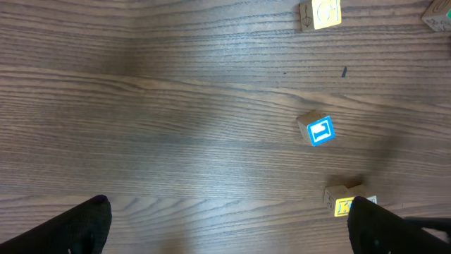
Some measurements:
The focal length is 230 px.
[request] if the hand moves 100 millimeters straight ahead, does it still fall short of the block at 320,10
[reply] yep
[request] if the hand moves 300 millimeters straight ahead, does it still fall short of the blue-framed end cube
[reply] nope
[request] Must the end effector translate rightward to align with the block at 320,10?
[reply] yep
[request] Which direction and how far sideways to align the fingertips with the blue-framed end cube in millimeters?
[reply] Just about 113 millimeters right.
